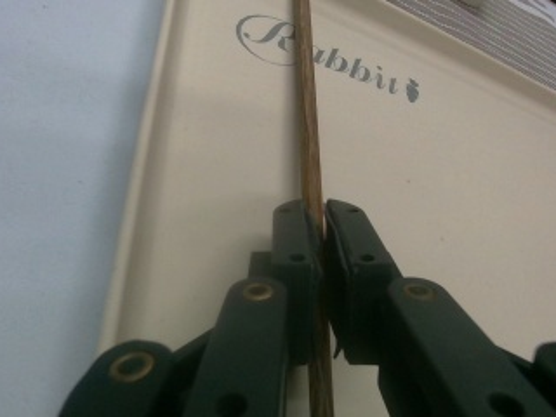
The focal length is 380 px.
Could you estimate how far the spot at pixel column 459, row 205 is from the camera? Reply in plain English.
The spot at pixel column 459, row 205 has a depth from the camera of 0.171 metres.

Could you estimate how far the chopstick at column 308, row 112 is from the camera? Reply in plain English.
The chopstick at column 308, row 112 has a depth from the camera of 0.141 metres.

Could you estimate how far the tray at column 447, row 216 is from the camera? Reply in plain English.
The tray at column 447, row 216 has a depth from the camera of 0.164 metres.

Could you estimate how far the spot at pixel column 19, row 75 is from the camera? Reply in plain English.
The spot at pixel column 19, row 75 has a depth from the camera of 0.105 metres.

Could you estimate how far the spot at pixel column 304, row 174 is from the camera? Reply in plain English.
The spot at pixel column 304, row 174 has a depth from the camera of 0.128 metres.

